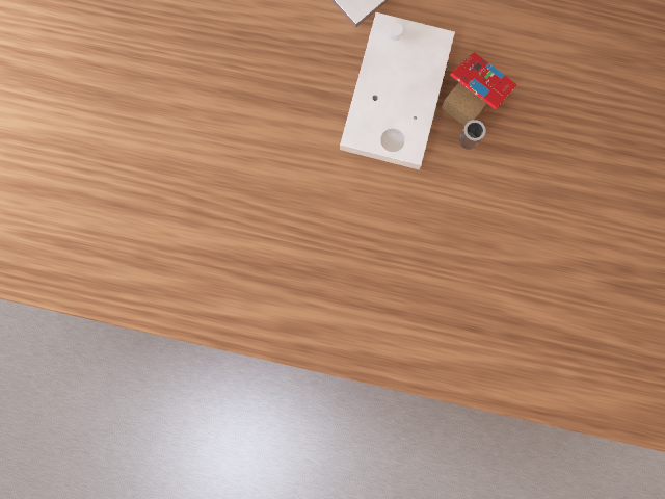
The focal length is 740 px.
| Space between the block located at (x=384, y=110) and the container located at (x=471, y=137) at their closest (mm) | 44 mm |
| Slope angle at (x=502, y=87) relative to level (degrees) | 37° |
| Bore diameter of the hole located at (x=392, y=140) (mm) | 35 mm |
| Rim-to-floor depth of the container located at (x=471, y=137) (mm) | 43 mm |
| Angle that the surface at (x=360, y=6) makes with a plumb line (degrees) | 90° |
